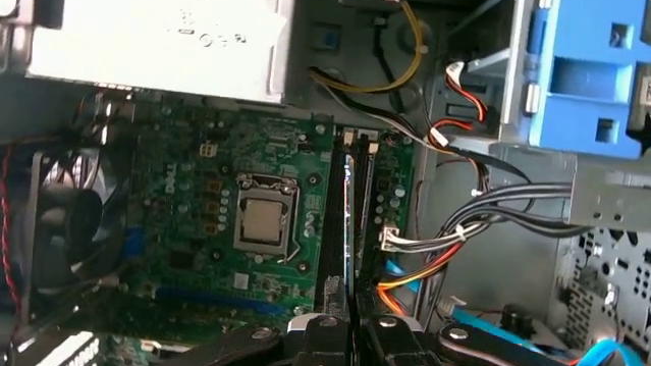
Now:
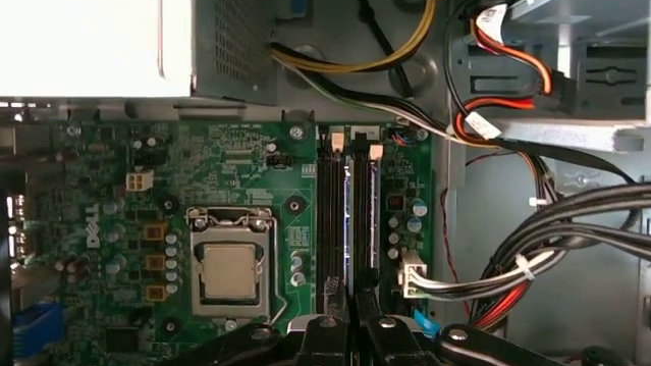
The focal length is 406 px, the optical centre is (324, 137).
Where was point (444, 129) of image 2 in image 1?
[422, 138]
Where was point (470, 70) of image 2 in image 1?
[446, 99]
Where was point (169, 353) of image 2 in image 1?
[212, 273]
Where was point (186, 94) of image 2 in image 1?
[278, 102]
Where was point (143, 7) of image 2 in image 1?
[263, 58]
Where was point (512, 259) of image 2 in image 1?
[454, 227]
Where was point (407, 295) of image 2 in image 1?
[383, 248]
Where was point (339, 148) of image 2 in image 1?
[349, 143]
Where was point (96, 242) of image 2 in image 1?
[172, 189]
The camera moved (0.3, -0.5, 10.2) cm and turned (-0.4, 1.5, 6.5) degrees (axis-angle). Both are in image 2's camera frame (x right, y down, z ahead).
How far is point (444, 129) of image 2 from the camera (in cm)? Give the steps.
Same point in image 1: (422, 138)
Lens distortion: small
Without the rotation = (422, 138) rotated by (0.4, -1.5, -6.5) degrees = (410, 125)
Disparity in x = 410 - 444 = -34 px
Pixels from centre = 410 - 324 = 86 px
Depth = (focal length * move right - pixels from centre * move ahead) / disparity = (406 * 0.3 - 86 * 10.2) / (-34) = (121.8 - 877.2) / (-34) = -755.4 / (-34) = 22.2 cm
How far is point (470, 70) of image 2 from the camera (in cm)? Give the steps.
Same point in image 1: (446, 99)
Lens distortion: small
Without the rotation = (446, 99) rotated by (0.4, -1.5, -6.5) degrees = (429, 84)
Disparity in x = 429 - 470 = -41 px
Pixels from centre = 429 - 324 = 105 px
Depth = (focal length * move right - pixels from centre * move ahead) / disparity = (406 * 0.3 - 105 * 10.2) / (-41) = (121.8 - 1071) / (-41) = -949.2 / (-41) = 23.2 cm
